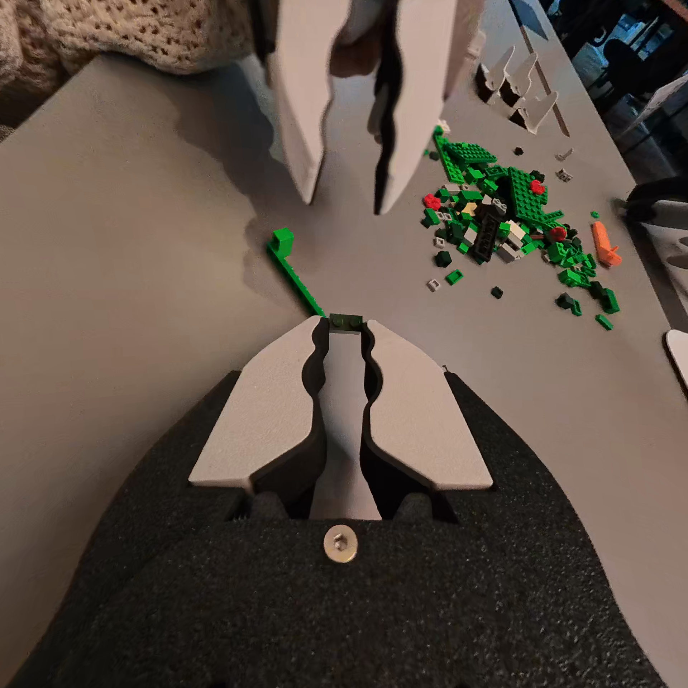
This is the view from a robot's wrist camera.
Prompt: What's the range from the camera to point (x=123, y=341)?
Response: 13.4 cm

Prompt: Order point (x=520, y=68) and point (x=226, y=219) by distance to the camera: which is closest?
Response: point (x=226, y=219)

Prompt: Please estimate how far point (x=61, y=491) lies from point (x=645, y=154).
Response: 511.3 cm

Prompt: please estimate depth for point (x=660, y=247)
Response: 39.4 cm

